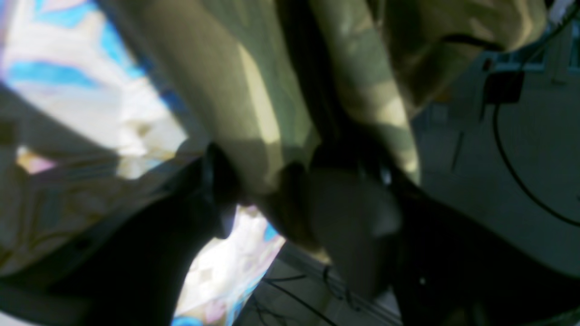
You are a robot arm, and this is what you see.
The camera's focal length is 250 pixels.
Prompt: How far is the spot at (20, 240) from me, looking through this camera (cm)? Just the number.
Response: 7.0

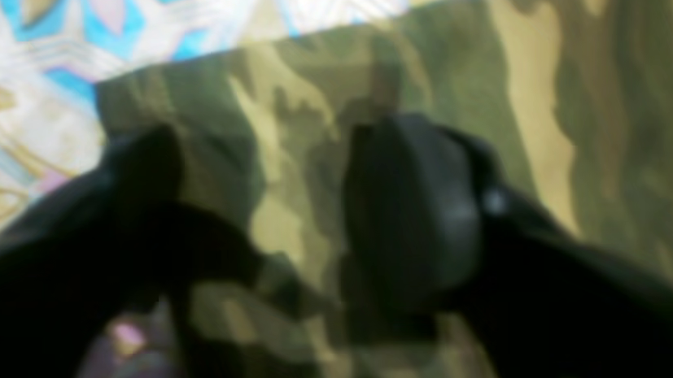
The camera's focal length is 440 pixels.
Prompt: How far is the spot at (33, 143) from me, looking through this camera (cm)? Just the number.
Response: 9.6

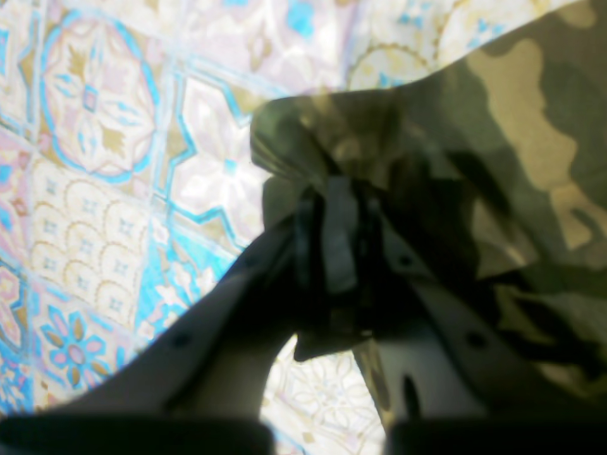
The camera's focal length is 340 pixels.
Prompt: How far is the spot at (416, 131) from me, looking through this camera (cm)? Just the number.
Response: 12.7

